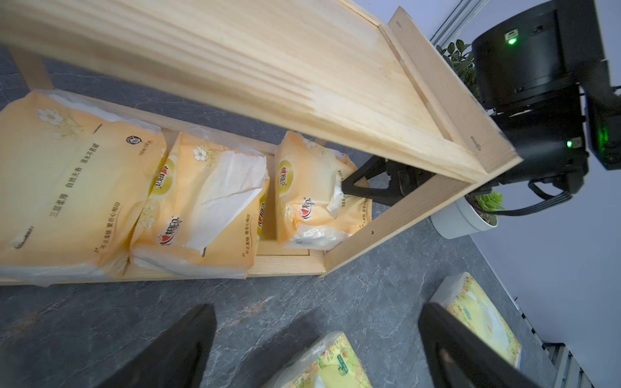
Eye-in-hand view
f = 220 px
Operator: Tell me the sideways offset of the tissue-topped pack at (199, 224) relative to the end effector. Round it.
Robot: Compared with the fingertips, the tissue-topped pack at (199, 224) sits off to the side by 9 cm left.
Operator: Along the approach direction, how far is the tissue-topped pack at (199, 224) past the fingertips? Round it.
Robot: Projected onto the approach axis, the distance from the fingertips to the tissue-topped pack at (199, 224) comes to 9 cm.
